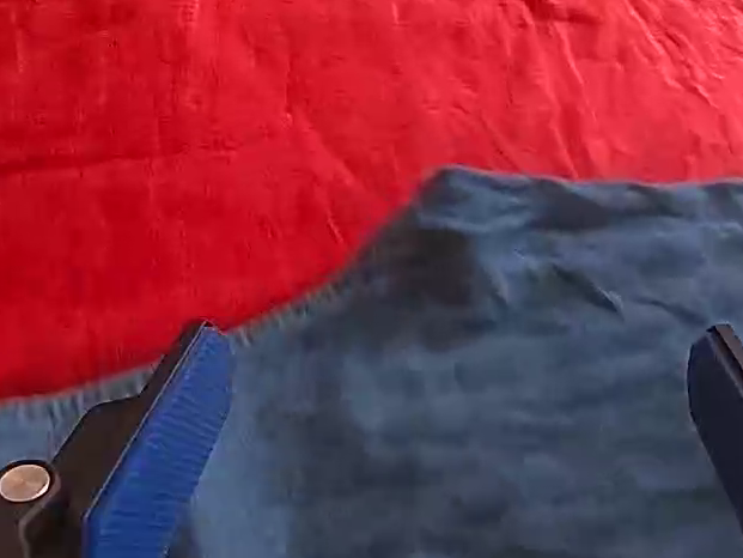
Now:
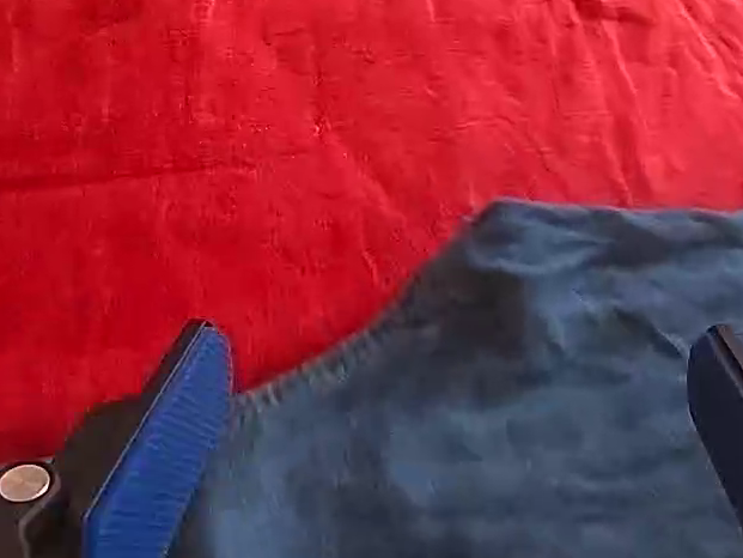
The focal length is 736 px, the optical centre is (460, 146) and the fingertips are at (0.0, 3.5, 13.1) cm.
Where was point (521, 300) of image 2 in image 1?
[466, 256]
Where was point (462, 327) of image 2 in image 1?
[412, 279]
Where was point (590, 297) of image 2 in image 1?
[531, 256]
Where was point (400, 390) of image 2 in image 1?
[356, 334]
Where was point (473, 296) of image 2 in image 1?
[420, 250]
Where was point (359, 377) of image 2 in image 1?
[321, 321]
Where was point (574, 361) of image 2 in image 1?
[518, 313]
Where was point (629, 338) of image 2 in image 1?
[569, 294]
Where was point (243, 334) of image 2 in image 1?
[221, 289]
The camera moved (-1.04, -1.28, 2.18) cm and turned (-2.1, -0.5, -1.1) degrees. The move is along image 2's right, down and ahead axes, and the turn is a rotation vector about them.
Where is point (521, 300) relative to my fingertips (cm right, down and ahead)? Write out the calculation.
Match in image 1: (466, 256)
Lens distortion: small
With the camera's turn undone = (466, 256) rotated by (2.1, 0.5, 1.1) degrees = (471, 229)
Disparity in y = 229 - 300 = -71 px
Pixels from centre = 229 - 146 = 83 px
Depth = (focal length * move down - pixels from centre * move ahead) / disparity = (736 * (-1.28) - 83 * 2.18) / (-71) = (-942.08 - 180.94) / (-71) = -1123.02 / (-71) = 15.8 cm
Right of the camera = (x - centre x) * depth / focal length = (521 - 460) * 15.8 / 736 = 1.3 cm
Down from the camera = (y - centre y) * depth / focal length = (300 - 146) * 15.8 / 736 = 3.3 cm
Offset = (right, down, depth) - fingertips = (1.3, 3.3, 15.8) - (0.0, 3.5, 13.1) = (1.3, -0.2, 2.7) cm
Between the fingers? no
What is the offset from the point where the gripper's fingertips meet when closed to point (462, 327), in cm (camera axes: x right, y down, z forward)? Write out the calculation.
Match in image 1: (412, 279)
Lens distortion: small
With the camera's turn undone = (412, 279) rotated by (2.1, 0.5, 1.1) degrees = (416, 250)
Disparity in y = 250 - 327 = -77 px
Pixels from centre = 250 - 146 = 104 px
Depth = (focal length * move down - pixels from centre * move ahead) / disparity = (736 * (-1.28) - 104 * 2.18) / (-77) = (-942.08 - 226.72) / (-77) = -1168.8 / (-77) = 15.2 cm
Right of the camera = (x - centre x) * depth / focal length = (462 - 460) * 15.2 / 736 = 0.0 cm
Down from the camera = (y - centre y) * depth / focal length = (327 - 146) * 15.2 / 736 = 3.7 cm
Offset = (right, down, depth) - fingertips = (0.0, 3.7, 15.2) - (0.0, 3.5, 13.1) = (0.0, 0.2, 2.1) cm
Between the fingers? no
